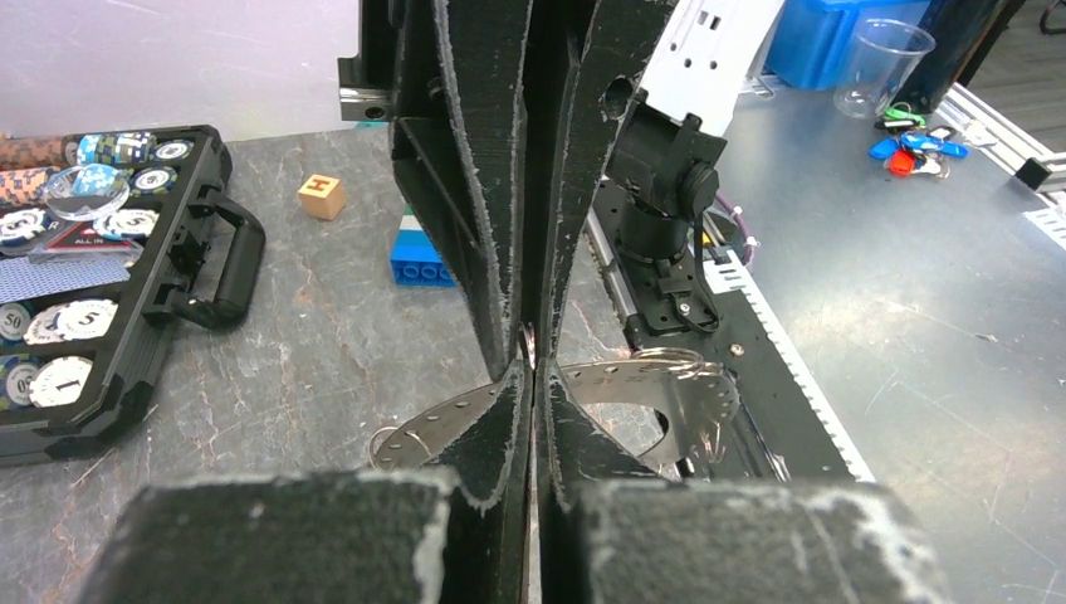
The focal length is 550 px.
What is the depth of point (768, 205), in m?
0.574
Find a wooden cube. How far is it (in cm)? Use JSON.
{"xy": [323, 201], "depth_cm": 52.4}
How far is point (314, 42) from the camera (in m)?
0.596
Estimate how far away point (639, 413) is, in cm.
41.5
